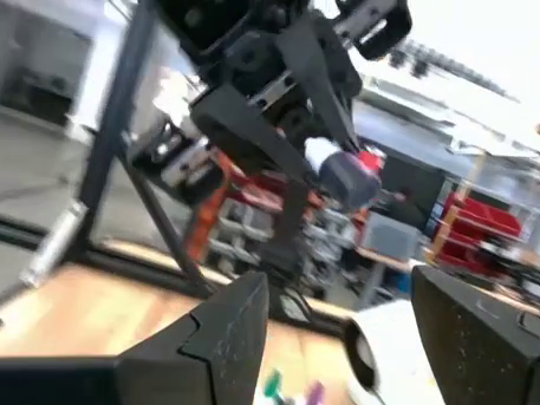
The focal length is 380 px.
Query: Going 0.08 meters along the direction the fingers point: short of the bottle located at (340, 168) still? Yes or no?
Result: No
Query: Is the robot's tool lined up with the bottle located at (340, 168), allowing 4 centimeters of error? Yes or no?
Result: Yes
